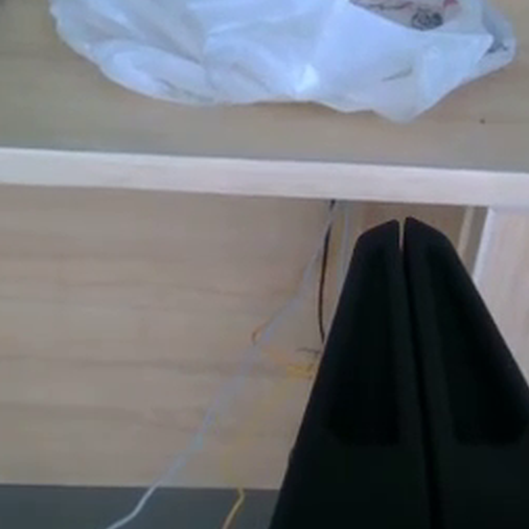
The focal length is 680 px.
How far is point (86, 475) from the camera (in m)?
1.18
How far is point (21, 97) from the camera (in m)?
0.34
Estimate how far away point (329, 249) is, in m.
0.86
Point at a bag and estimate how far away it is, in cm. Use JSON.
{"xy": [375, 34], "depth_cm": 26.2}
